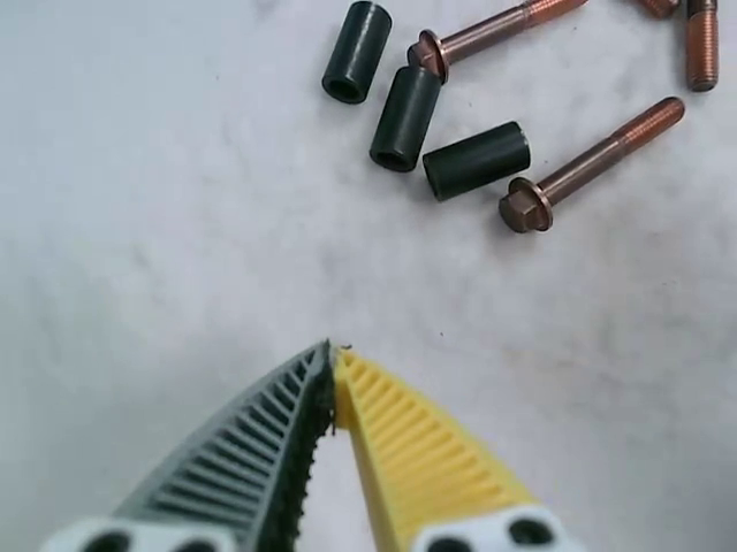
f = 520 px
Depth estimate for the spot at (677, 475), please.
~6.0in
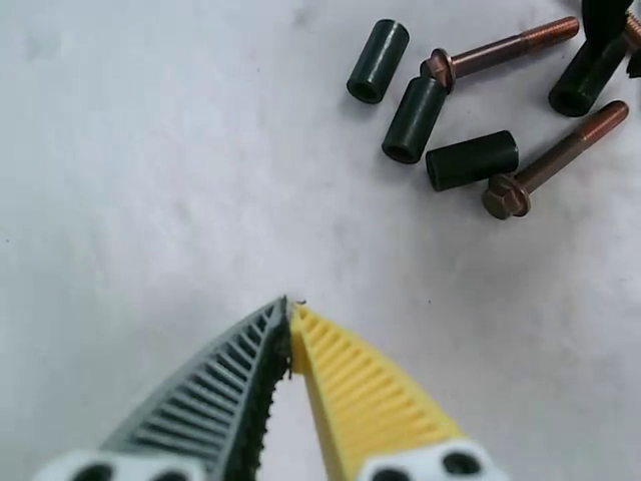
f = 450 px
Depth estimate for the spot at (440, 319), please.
~6.8in
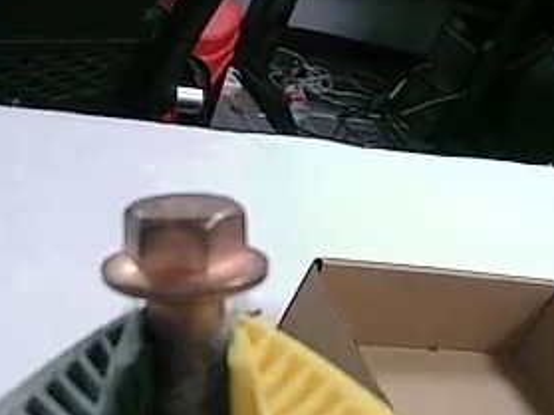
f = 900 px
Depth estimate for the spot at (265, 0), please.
~72.7in
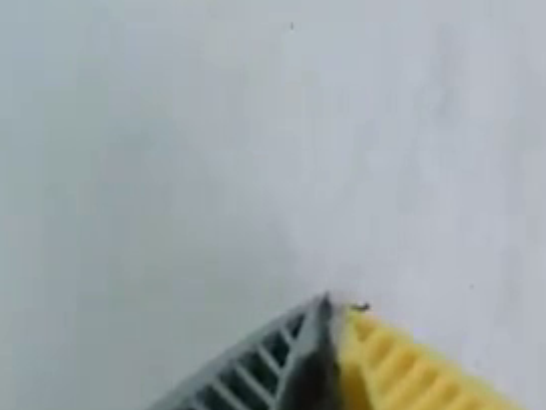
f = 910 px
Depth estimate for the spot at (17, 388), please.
~8.1in
